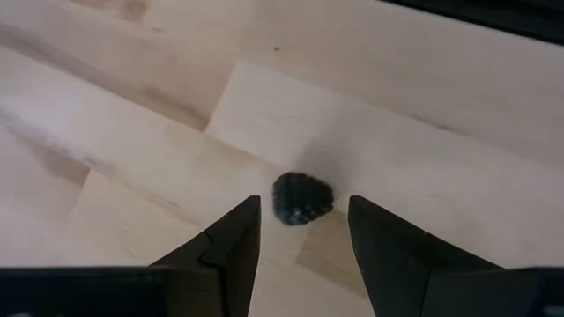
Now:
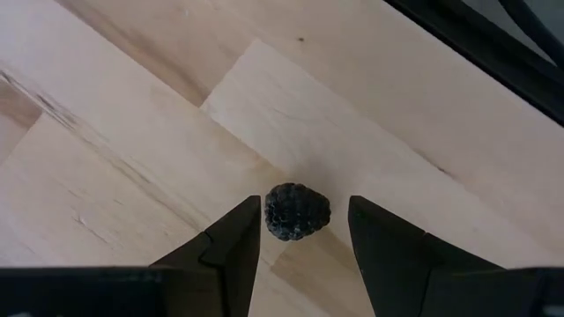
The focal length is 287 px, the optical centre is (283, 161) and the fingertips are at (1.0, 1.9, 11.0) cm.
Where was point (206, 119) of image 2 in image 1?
[212, 140]
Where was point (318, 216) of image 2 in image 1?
[321, 203]
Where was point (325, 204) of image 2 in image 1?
[328, 192]
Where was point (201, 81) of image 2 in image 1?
[202, 110]
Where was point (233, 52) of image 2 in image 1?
[222, 77]
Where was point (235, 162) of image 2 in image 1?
[243, 171]
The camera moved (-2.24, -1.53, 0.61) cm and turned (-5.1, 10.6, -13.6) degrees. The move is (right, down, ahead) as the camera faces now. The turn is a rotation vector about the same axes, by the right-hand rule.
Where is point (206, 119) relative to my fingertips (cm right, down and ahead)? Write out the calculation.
Same point in image 1: (212, 140)
Lens distortion: small
Without the rotation = (212, 140) rotated by (5.1, -10.6, 13.6) degrees = (162, 88)
Shift in x = 162 − 206 = -44 px
Pixels from centre = 162 − 283 = -121 px
Depth = (focal length × move right − pixels from centre × move ahead) ÷ shift = (287 × (-2.24) − (-121) × 0.61) ÷ (-44) = (-642.88 − (-73.81)) ÷ (-44) = -569.07 ÷ (-44) = 12.9 cm
Right of the camera = (x − centre x) × depth ÷ focal length = (206 − 283) × 12.9 ÷ 287 = -3.5 cm
Down from the camera = (y − centre y) × depth ÷ focal length = (119 − 161) × 12.9 ÷ 287 = -1.9 cm
From the fingertips = (right, down, depth) − fingertips = (-3.5, -1.9, 12.9) − (1.0, 1.9, 11.0) = (-4.5, -3.8, 1.9) cm
Is that point where the fingertips would close? no
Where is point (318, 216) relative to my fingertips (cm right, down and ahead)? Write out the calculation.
Same point in image 1: (321, 203)
Lens distortion: small
Without the rotation = (321, 203) rotated by (5.1, -10.6, 13.6) degrees = (260, 179)
Shift in x = 260 − 318 = -58 px
Pixels from centre = 260 − 283 = -23 px
Depth = (focal length × move right − pixels from centre × move ahead) ÷ shift = (287 × (-2.24) − (-23) × 0.61) ÷ (-58) = (-642.88 − (-14.03)) ÷ (-58) = -628.85 ÷ (-58) = 10.8 cm
Right of the camera = (x − centre x) × depth ÷ focal length = (318 − 283) × 10.8 ÷ 287 = 1.3 cm
Down from the camera = (y − centre y) × depth ÷ focal length = (216 − 161) × 10.8 ÷ 287 = 2.1 cm
From the fingertips = (right, down, depth) − fingertips = (1.3, 2.1, 10.8) − (1.0, 1.9, 11.0) = (0.3, 0.2, -0.2) cm
Is that point where the fingertips would close? yes
